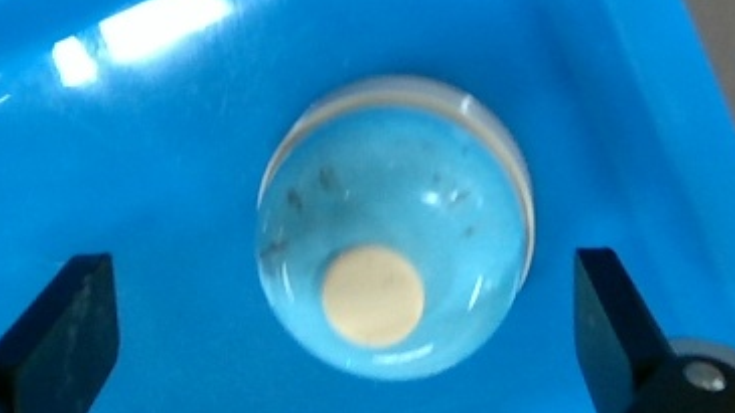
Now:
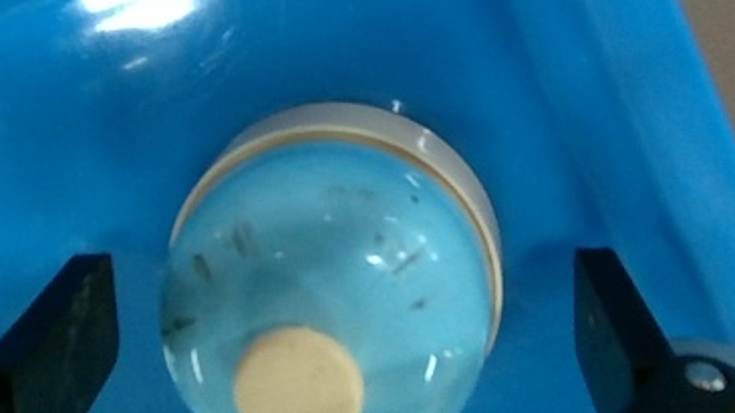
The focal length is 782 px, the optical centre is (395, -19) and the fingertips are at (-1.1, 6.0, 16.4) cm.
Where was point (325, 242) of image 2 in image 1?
[392, 181]
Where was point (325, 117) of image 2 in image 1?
[387, 85]
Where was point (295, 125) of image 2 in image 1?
[363, 92]
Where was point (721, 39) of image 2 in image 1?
[722, 30]
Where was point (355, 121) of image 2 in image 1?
[411, 89]
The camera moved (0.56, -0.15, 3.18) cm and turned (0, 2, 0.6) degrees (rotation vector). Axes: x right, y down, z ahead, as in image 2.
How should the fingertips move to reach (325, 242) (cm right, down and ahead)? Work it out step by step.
In image 1: (392, 181)
Lens distortion: small
Without the rotation = (392, 181) rotated by (0, -2, -0.6) degrees = (367, 181)
Shift in y = 181 - 242 = -61 px
Pixels from centre = 181 - (-19) = 200 px
Depth = (focal length · move down - pixels from centre · move ahead) / shift = (782 · (-0.15) - 200 · 3.18) / (-61) = (-117.3 - 636) / (-61) = -753.3 / (-61) = 12.3 cm
Right of the camera = (x - centre x) · depth / focal length = (325 - 395) · 12.3 / 782 = -1.1 cm
Down from the camera = (y - centre y) · depth / focal length = (242 - (-19)) · 12.3 / 782 = 4.1 cm
From the fingertips = (right, down, depth) - fingertips = (-1.1, 4.1, 12.3) - (-1.1, 6.0, 16.4) = (0.0, -1.9, -4.1) cm
Would the fingertips close on that exact spot? no
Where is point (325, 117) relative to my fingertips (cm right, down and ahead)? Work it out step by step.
In image 1: (387, 85)
Lens distortion: small
Without the rotation = (387, 85) rotated by (0, -2, -0.6) degrees = (361, 85)
Shift in x = 361 - 325 = 36 px
Pixels from centre = 361 - 395 = -34 px
Depth = (focal length · move right - pixels from centre · move ahead) / shift = (782 · 0.56 - (-34) · 3.18) / 36 = (437.92 - (-108.12)) / 36 = 546.04 / 36 = 15.2 cm
Right of the camera = (x - centre x) · depth / focal length = (325 - 395) · 15.2 / 782 = -1.4 cm
Down from the camera = (y - centre y) · depth / focal length = (117 - (-19)) · 15.2 / 782 = 2.6 cm
From the fingertips = (right, down, depth) - fingertips = (-1.4, 2.6, 15.2) - (-1.1, 6.0, 16.4) = (-0.3, -3.4, -1.2) cm
Would the fingertips close on that exact spot? no
